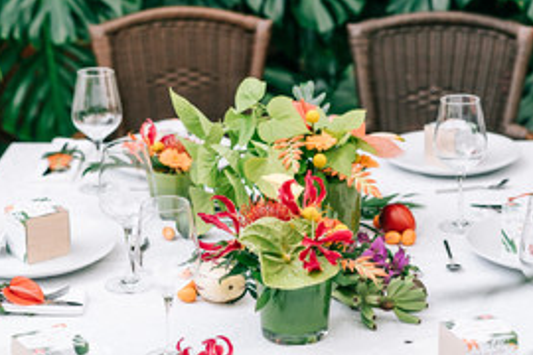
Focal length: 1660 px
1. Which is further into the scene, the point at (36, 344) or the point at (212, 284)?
the point at (212, 284)
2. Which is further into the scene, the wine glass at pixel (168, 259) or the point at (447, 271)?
the point at (447, 271)
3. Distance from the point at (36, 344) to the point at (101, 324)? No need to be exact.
1 foot
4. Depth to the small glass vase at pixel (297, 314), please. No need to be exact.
7 feet
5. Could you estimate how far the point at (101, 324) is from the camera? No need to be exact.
7 feet
